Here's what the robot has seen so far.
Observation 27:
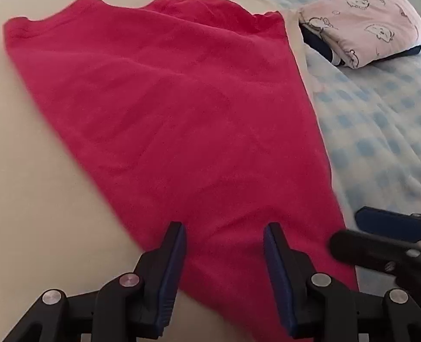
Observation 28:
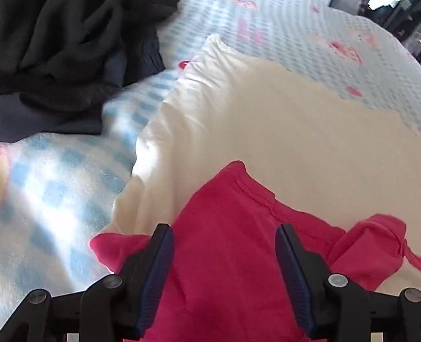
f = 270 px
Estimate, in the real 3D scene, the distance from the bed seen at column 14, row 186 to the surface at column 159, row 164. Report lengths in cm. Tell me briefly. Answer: It comes to 9.8 cm.
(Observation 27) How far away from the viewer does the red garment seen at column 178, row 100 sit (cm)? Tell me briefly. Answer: Approximately 14.5 cm.
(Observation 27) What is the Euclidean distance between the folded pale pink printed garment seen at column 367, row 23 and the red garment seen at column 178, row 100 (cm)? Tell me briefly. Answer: Somewhere around 29.2 cm.
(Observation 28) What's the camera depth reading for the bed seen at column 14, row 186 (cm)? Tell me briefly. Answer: It's roughly 12.9 cm from the lens.
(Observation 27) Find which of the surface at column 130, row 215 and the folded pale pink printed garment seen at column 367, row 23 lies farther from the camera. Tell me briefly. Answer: The folded pale pink printed garment seen at column 367, row 23.
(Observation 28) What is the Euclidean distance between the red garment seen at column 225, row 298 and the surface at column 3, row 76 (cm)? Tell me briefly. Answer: Approximately 21.5 cm.
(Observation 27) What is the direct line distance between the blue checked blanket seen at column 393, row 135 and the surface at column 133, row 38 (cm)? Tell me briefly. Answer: Around 24.0 cm.
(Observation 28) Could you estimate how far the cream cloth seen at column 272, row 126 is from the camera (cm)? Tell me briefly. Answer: It's about 28.5 cm away.
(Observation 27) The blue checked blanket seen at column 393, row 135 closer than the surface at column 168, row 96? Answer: no
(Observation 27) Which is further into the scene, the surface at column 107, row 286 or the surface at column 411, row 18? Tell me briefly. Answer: I think the surface at column 411, row 18.
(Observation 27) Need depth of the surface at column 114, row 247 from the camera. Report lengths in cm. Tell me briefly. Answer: Estimated at 10.8 cm.
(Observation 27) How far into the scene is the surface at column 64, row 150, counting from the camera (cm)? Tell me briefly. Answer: Depth: 12.3 cm.
